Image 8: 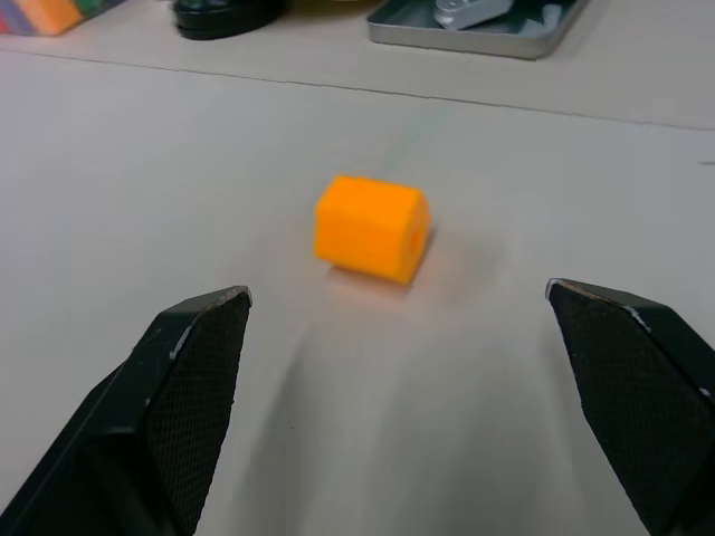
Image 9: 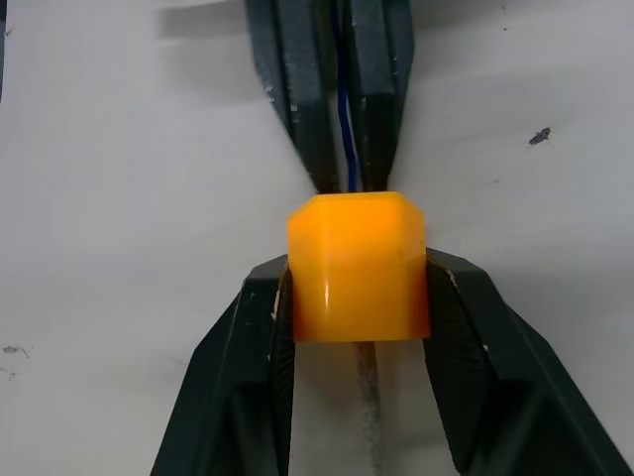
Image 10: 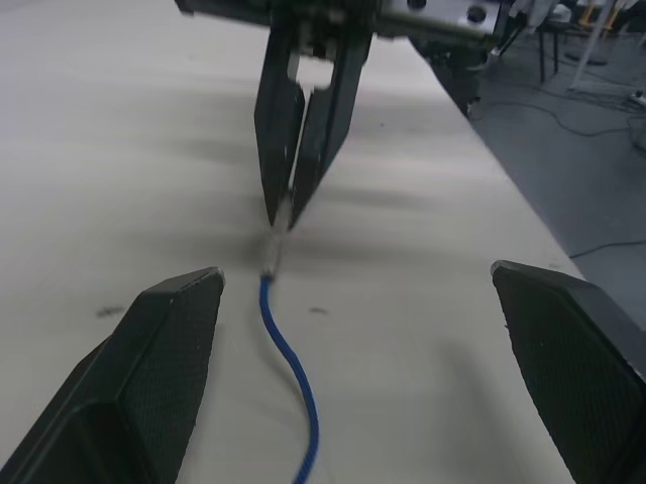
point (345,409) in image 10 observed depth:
10 cm.
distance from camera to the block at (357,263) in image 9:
8 cm.
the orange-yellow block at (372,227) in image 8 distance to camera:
13 cm.
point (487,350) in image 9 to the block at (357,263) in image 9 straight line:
3 cm.
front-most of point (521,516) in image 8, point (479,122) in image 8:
Point (521,516) in image 8.
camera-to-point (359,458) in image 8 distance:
11 cm.
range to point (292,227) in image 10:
15 cm.
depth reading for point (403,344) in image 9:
9 cm.
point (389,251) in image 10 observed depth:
15 cm.
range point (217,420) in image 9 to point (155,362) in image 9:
5 cm.
